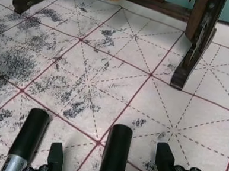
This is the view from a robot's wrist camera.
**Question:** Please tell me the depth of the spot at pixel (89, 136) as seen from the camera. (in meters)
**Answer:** about 0.214 meters

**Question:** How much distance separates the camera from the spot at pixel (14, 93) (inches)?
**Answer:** about 9.5 inches

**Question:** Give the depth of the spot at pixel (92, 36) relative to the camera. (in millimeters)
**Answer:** about 308 millimeters

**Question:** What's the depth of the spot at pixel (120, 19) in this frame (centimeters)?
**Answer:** about 33.7 centimeters

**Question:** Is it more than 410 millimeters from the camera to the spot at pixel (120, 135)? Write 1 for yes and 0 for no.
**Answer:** 0

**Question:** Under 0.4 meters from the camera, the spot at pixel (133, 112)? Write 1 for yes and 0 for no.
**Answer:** 1

